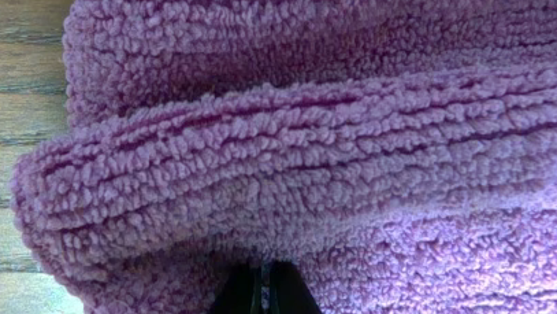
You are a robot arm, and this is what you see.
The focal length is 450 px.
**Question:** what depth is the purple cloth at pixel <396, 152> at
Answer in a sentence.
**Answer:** The purple cloth at pixel <396, 152> lies at roughly 2.8 inches from the camera.

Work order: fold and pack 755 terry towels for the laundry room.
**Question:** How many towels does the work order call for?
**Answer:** The work order calls for 755 towels.

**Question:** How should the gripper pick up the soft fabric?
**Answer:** Pinch a raised fold firmly and lift it slowly so it doesn't slip.

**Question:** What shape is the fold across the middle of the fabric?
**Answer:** It is a long, rounded ridge.

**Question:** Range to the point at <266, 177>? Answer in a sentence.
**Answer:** The camera is separated from the point at <266, 177> by 2.8 inches.

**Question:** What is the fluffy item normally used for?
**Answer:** Drying or wiping things

